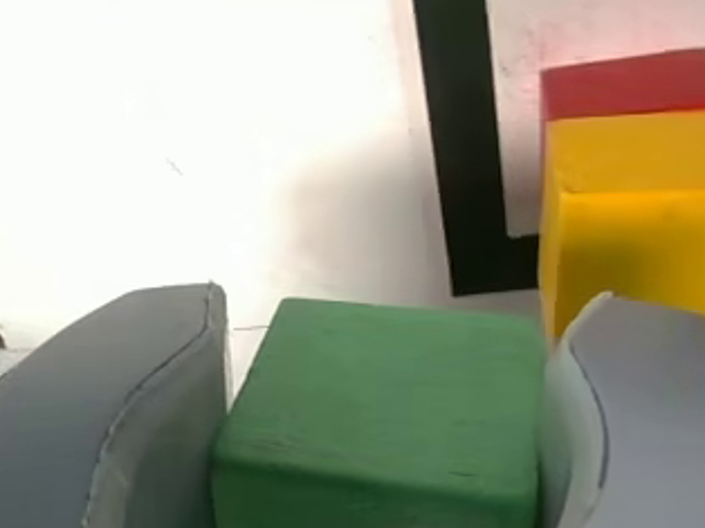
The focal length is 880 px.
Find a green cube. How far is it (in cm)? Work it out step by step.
Position in the image: (376, 452)
Endpoints: (214, 468), (537, 482)
Apparent size = √((537 - 214)² + (482 - 468)²) = 323 px
Real size ≈ 3.8 cm
Distance = focal length × real size / apparent size = 880 × 3.8 / 323 = 10.4 cm
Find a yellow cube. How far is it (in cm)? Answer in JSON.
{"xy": [665, 205], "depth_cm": 16.0}
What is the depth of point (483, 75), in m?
0.232
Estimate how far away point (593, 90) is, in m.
0.207
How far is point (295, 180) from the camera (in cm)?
26.1
